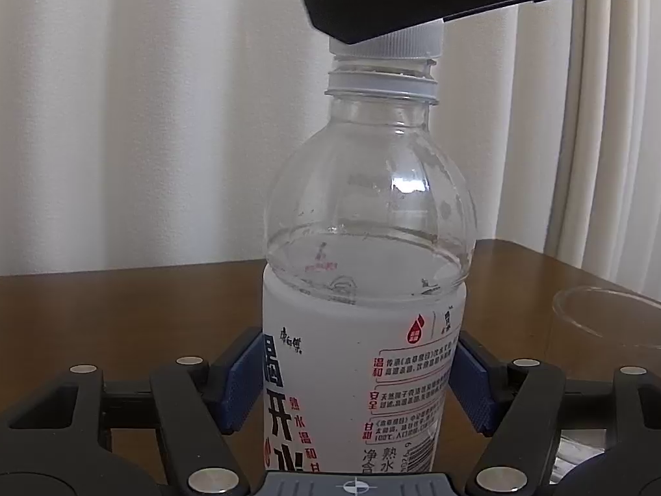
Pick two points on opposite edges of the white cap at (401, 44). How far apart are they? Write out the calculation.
Real size ≈ 2.7 cm
Edges: (334, 56), (443, 38)
Apparent size = √((443 − 334)² + (56 − 38)²) = 110 px
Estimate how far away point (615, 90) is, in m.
0.655
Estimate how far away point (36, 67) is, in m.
0.337
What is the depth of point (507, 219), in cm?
69.3
